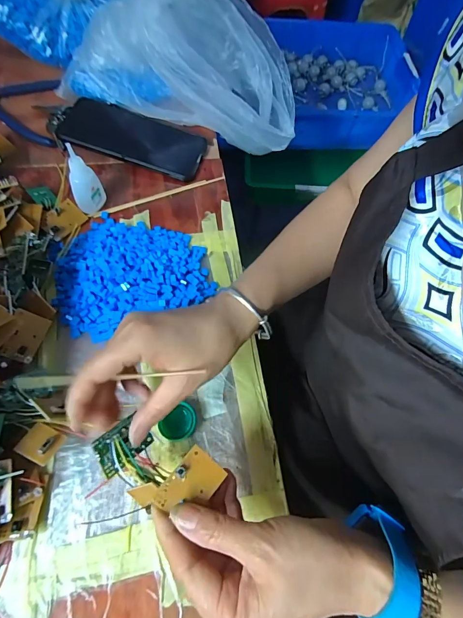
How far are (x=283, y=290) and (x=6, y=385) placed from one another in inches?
9.89

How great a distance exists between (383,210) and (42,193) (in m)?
0.39

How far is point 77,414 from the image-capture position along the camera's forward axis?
0.797ft

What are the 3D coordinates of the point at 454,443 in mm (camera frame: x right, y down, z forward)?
(127, 75, 189)

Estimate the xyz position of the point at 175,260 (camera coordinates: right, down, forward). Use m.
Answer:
(-0.059, -0.055, 0.377)

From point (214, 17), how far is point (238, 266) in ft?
1.13

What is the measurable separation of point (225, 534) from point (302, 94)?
1.19 metres

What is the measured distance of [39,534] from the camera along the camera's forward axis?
11.49 inches

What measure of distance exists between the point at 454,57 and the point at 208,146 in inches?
12.68

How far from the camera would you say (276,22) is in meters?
1.06

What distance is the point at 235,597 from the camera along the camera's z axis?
200 mm

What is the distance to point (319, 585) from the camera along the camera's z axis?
0.19 m

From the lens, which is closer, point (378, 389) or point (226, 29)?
point (378, 389)

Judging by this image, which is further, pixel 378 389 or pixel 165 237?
pixel 165 237

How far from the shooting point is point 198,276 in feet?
1.23

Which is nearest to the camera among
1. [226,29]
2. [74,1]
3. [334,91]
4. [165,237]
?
[165,237]

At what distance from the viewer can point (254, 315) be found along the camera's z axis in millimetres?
272

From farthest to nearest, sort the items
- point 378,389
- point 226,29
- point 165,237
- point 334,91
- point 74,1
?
point 334,91 → point 74,1 → point 226,29 → point 165,237 → point 378,389

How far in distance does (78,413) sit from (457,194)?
27.7 centimetres

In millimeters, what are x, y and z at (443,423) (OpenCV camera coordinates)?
(124, 65, 194)

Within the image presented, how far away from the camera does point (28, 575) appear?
28.2cm

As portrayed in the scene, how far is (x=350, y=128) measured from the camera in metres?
0.88

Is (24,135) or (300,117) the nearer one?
(24,135)
